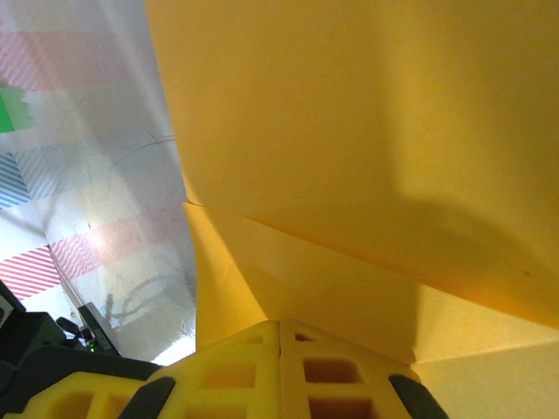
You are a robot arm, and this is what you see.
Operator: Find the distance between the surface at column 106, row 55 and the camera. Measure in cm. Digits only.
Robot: 12.1
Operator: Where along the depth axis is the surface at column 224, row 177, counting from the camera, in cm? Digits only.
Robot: 8.9
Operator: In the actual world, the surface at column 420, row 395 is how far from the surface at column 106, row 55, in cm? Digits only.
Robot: 13.7
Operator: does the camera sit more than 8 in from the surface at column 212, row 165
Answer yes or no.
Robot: no
